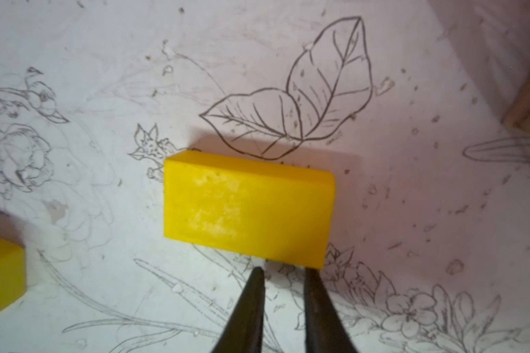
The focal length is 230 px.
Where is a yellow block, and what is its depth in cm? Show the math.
Pixel: (256, 208)
Edge pixels: (164, 195), (330, 221)
Size in the image = √((330 − 164)² + (221 − 195)²) = 168 px
Physical size ≈ 5.9 cm
Distance = focal length × physical size ÷ size in the image = 230 × 5.9 ÷ 168 = 8.1 cm
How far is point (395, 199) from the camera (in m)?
0.087
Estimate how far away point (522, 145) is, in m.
0.077
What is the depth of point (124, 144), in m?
0.099
